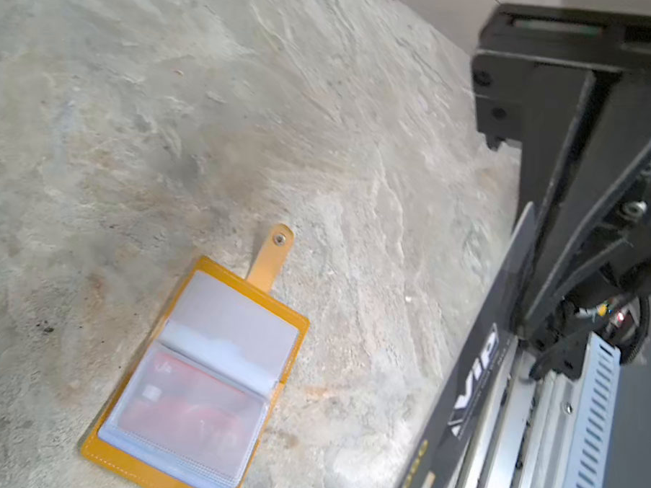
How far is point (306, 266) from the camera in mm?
438

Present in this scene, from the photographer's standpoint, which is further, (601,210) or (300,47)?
(300,47)

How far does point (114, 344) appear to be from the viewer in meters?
0.350

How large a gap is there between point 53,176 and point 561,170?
378 mm

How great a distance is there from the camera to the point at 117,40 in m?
0.479

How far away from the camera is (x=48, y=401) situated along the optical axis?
319 millimetres

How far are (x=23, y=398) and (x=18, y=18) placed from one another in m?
0.324

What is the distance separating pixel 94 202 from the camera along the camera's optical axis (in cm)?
39.5

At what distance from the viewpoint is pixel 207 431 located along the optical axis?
0.332 m

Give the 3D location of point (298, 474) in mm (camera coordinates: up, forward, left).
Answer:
(-161, 353, 20)

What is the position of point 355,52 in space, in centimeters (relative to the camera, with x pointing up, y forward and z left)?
(21.7, 60.3, -3.6)

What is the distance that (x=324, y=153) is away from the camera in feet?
1.669

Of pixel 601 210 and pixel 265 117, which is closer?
pixel 601 210

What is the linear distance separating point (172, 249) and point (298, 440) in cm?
17.6

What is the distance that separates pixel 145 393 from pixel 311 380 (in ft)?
0.416

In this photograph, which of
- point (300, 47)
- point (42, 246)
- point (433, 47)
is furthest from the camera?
point (433, 47)

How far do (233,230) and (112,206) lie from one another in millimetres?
98

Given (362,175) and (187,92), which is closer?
(187,92)

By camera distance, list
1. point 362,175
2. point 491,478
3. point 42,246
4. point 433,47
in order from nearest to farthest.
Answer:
point 42,246 → point 491,478 → point 362,175 → point 433,47

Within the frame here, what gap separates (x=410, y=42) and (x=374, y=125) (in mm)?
170

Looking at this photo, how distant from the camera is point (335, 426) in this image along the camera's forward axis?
14.94 inches

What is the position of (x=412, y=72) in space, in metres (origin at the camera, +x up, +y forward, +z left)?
(0.203, 0.628, -0.111)

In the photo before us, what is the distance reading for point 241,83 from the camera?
51.2 cm
